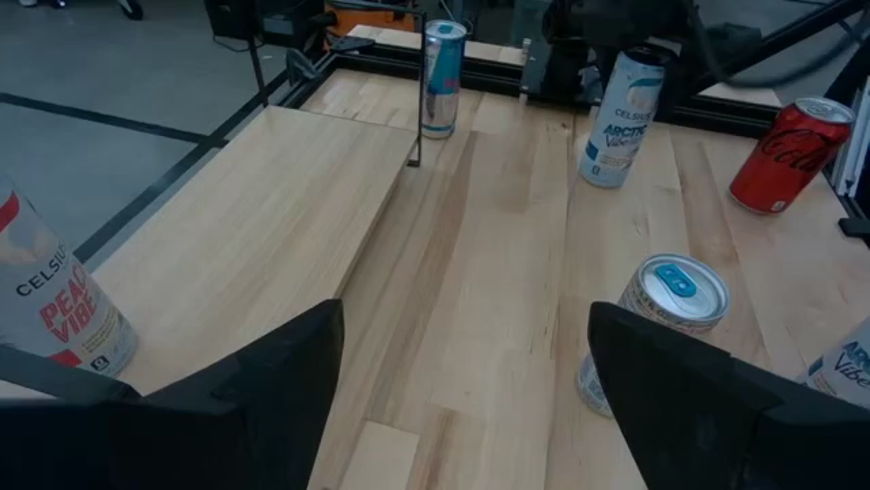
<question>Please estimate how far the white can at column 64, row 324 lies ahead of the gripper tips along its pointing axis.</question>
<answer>The white can at column 64, row 324: 127 mm.</answer>
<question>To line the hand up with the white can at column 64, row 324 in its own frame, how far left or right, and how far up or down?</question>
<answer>It's 229 mm to the left and 72 mm down.</answer>
